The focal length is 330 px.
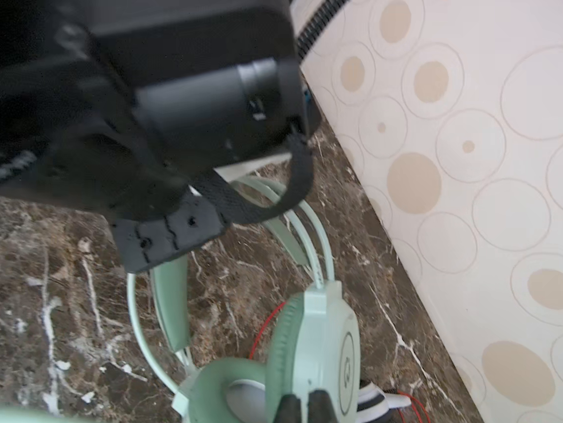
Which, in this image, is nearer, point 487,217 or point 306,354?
point 306,354

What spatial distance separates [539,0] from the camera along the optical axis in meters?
0.38

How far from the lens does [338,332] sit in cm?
22.2

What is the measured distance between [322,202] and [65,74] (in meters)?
0.52

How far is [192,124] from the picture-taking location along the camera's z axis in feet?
0.34

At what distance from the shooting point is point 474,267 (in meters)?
0.53

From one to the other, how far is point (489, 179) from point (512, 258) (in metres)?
0.12

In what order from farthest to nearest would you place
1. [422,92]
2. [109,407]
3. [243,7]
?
[422,92] > [109,407] > [243,7]

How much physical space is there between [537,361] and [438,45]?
479mm

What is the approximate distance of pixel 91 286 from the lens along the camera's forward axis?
38.3 centimetres

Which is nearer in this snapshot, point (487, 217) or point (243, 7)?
point (243, 7)

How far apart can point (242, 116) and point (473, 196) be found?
506 millimetres

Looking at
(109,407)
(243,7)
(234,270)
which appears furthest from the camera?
(234,270)

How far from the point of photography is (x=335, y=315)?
22.5 centimetres

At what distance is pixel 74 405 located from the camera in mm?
337

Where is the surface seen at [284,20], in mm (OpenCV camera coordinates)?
(1, -45, 85)

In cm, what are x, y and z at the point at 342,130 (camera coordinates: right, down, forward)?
(12.5, -15.3, 67.2)

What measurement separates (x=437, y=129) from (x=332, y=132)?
0.699ft

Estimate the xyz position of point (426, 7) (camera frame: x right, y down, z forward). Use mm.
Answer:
(218, -287, 492)

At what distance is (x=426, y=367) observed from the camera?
55.0cm

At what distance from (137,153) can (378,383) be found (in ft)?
1.67

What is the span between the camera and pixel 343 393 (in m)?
0.22

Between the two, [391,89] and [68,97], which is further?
[391,89]
